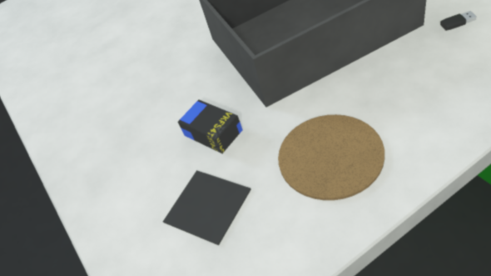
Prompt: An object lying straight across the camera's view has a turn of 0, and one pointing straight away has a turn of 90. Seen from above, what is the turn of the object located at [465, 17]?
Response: 15 deg

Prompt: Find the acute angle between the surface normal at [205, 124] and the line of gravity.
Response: 0 deg

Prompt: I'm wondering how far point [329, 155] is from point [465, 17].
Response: 22.4 centimeters

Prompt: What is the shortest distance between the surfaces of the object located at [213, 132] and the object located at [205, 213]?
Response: 2.7 centimeters

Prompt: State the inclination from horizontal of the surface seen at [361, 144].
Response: 0 deg

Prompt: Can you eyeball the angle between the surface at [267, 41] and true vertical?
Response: 90 deg

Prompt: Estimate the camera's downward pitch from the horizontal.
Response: 48 deg

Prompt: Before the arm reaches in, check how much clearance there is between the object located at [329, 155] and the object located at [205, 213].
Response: 3.1 centimeters

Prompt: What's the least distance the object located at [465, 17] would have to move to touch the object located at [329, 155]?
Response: 15.2 centimeters

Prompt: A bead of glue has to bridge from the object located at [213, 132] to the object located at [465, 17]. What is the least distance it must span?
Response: 24.2 centimeters

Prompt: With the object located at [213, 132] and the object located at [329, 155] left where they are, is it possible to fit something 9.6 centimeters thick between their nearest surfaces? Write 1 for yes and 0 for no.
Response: 0

